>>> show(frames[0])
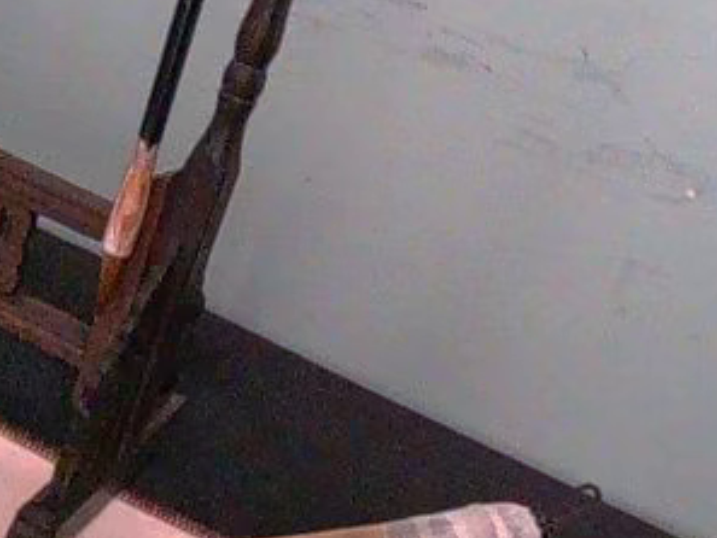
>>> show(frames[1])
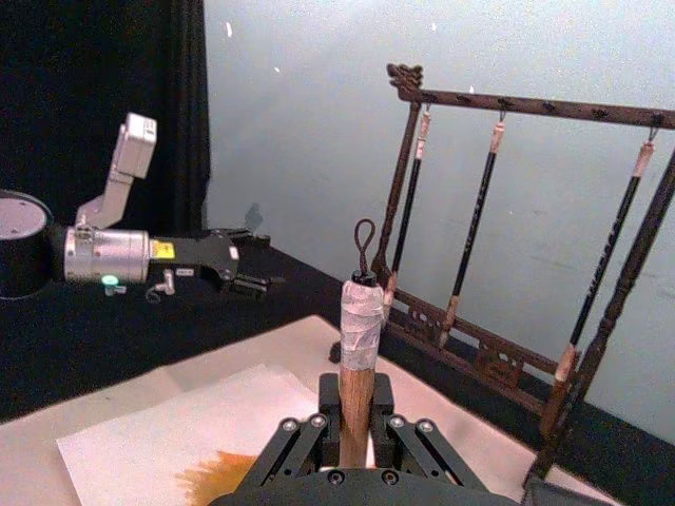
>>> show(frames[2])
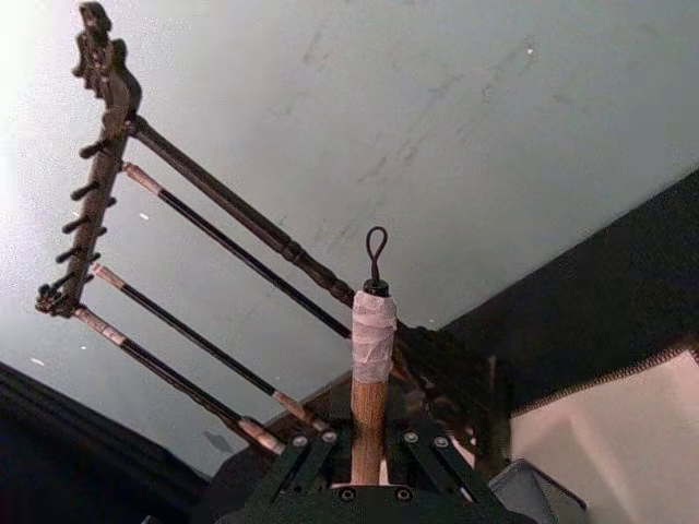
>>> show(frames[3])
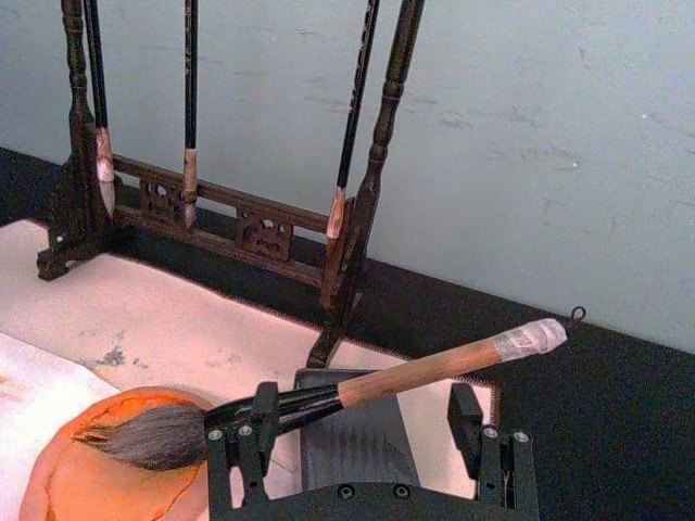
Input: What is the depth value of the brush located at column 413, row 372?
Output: 8.5 inches.
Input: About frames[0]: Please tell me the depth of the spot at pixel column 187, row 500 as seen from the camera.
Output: 14.2 inches.
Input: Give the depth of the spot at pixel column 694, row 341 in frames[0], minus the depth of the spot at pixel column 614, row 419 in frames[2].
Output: 7.4 inches.
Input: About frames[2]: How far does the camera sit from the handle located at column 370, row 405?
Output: 5.7 inches.
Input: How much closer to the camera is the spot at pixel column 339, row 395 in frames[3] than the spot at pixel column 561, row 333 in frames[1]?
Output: 13.0 inches.
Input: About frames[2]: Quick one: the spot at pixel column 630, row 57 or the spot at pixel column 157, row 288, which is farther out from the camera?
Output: The spot at pixel column 157, row 288.
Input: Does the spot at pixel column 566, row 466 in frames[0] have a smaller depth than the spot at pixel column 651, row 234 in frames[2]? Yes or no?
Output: No.
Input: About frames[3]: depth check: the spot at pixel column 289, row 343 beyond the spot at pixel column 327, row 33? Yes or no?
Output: No.
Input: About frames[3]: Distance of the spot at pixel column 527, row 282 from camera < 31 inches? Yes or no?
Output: Yes.
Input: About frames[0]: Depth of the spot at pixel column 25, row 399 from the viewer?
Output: 14.8 inches.
